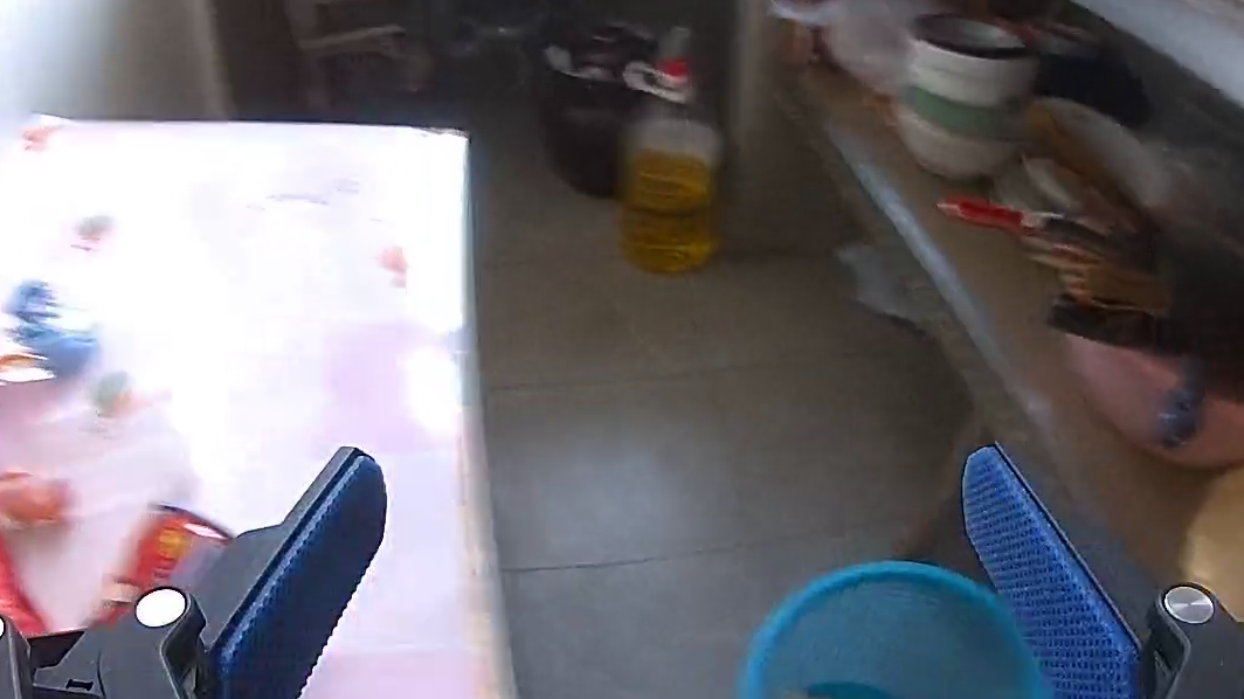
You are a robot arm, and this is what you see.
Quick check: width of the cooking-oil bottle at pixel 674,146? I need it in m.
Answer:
About 0.150 meters.
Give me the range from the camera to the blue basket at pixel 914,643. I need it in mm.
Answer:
About 565 millimeters.
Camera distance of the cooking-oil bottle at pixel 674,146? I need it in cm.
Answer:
About 112.3 centimeters.
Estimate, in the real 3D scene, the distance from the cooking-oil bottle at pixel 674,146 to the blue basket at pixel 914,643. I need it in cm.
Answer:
About 80.3 centimeters.
